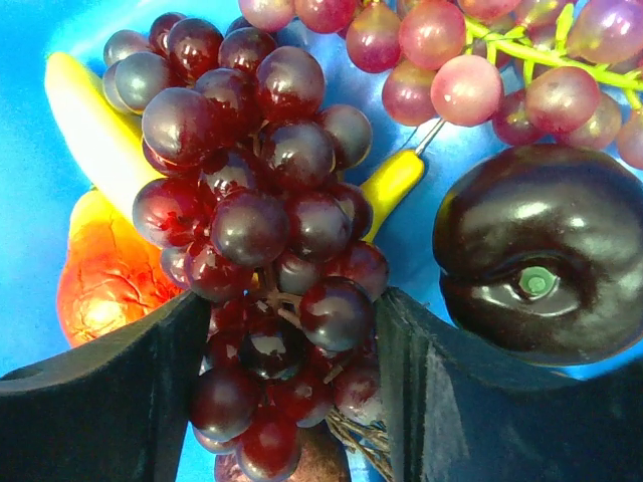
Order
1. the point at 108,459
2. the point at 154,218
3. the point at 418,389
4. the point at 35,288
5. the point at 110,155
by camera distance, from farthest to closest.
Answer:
the point at 35,288
the point at 110,155
the point at 154,218
the point at 418,389
the point at 108,459

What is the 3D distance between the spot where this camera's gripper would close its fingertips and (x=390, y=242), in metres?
0.050

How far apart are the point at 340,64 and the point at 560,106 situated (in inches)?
3.07

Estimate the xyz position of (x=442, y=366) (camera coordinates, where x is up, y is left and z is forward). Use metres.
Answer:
(-0.023, -0.022, 0.081)

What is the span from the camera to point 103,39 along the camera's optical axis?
0.186m

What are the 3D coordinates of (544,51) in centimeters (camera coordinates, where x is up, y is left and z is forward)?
(5.4, -6.4, 12.5)

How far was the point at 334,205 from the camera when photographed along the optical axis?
11.9cm

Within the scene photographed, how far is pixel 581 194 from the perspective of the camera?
0.332ft

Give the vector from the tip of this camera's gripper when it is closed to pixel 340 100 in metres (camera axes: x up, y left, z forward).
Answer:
(0.072, -0.017, 0.017)

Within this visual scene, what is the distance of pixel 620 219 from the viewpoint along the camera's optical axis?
9.9cm

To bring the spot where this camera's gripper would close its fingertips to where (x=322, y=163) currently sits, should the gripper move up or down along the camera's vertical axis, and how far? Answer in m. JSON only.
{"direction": "up", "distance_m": 0.040}

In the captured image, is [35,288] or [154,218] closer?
[154,218]

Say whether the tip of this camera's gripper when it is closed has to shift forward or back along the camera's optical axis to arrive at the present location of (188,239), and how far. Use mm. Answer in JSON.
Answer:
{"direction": "back", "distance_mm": 25}

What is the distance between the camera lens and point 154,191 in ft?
0.401

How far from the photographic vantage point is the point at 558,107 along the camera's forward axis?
0.119 metres

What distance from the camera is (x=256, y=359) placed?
0.406 feet

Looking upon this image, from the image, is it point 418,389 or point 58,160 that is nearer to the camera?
point 418,389

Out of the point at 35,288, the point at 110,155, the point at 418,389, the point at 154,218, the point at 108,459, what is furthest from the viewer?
the point at 35,288

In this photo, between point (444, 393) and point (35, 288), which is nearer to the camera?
point (444, 393)

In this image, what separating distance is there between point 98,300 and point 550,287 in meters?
0.146

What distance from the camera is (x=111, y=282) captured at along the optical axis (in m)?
0.158

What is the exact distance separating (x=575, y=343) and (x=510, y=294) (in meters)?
0.019

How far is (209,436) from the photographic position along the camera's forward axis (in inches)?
4.69

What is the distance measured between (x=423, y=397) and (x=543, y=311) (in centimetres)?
4.1

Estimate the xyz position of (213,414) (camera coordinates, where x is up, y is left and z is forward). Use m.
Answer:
(-0.047, 0.029, 0.117)

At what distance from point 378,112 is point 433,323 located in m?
0.089
